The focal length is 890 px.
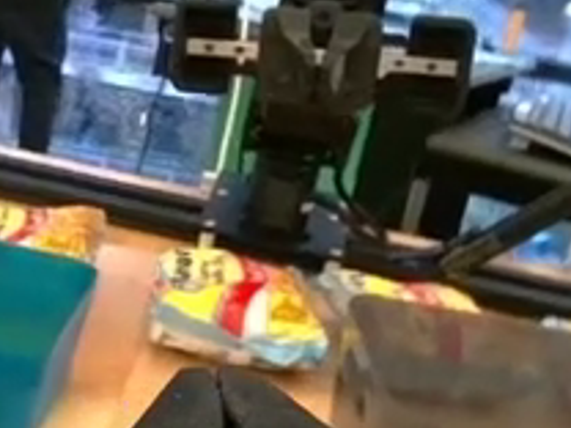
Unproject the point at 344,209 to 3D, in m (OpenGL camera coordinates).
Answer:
(0.049, 0.003, -0.828)

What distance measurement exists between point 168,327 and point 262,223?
9.20 inches

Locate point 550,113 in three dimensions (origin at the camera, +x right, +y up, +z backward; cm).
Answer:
(35.6, 13.7, -131.3)

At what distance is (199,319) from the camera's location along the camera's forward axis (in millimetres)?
535

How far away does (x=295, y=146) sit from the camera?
0.743m

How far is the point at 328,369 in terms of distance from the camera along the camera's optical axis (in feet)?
1.868

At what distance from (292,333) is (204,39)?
0.656 feet

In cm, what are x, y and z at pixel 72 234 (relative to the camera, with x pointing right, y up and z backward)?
(-14.3, -1.4, -58.2)

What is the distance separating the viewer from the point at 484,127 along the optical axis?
1278mm

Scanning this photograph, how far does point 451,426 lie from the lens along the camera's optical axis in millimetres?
543

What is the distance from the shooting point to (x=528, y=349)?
1.790 ft

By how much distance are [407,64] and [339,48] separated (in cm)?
6.5

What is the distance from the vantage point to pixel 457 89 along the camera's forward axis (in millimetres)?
596

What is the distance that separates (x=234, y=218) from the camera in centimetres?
76.0

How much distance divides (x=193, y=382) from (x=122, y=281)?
0.555 meters

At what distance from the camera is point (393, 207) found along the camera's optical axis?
1214 mm
